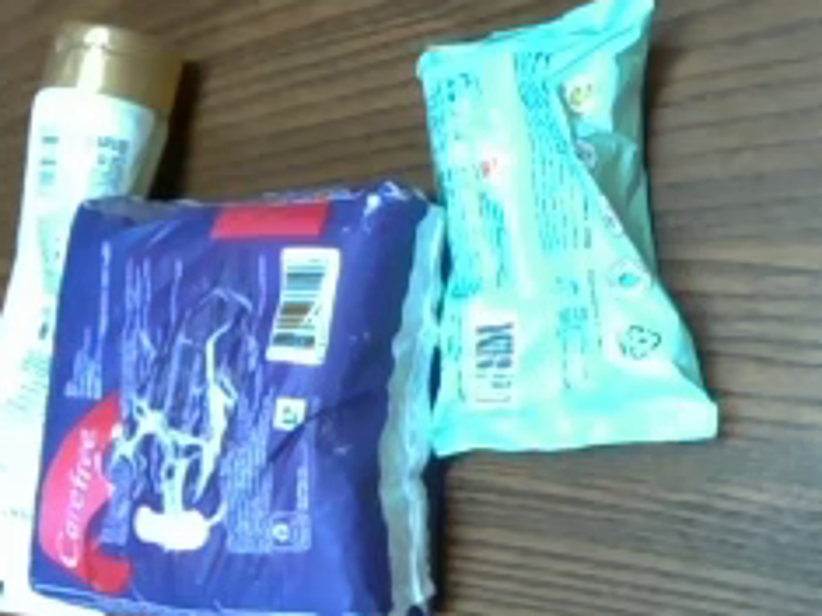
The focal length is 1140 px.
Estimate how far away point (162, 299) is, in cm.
34.2
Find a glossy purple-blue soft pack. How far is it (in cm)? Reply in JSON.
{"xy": [239, 411], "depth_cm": 32.0}
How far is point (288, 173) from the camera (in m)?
0.406
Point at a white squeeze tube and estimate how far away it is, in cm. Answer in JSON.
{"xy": [78, 148], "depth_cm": 39.2}
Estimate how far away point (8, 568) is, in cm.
38.9
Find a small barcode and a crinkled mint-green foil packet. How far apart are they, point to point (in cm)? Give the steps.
Small barcode: at (299, 306), depth ≈ 32.1 cm
Crinkled mint-green foil packet: at (557, 236), depth ≈ 32.2 cm
Gap in the image plane ≈ 7.6 cm
Depth gap = 32.2 - 32.1 = 0.1 cm
Total distance = √(gap in the image plane² + depth gap²) = √(7.6² + 0.1²) = 7.6 cm
